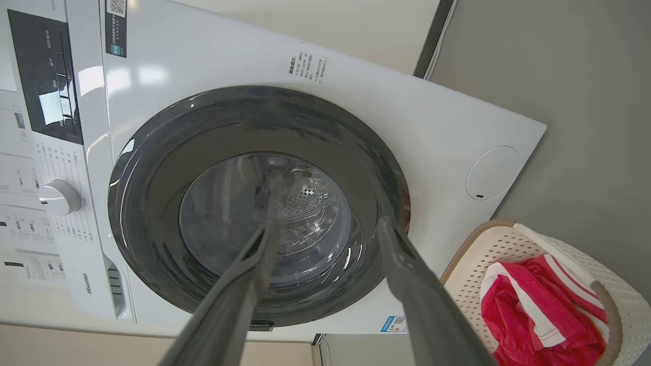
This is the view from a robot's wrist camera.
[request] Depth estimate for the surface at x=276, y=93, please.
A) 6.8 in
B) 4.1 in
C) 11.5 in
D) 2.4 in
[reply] C
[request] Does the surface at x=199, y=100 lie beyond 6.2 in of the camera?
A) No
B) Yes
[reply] B
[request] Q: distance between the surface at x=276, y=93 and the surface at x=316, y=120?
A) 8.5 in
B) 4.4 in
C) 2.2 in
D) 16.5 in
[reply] C
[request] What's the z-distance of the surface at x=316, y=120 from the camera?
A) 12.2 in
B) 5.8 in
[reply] A
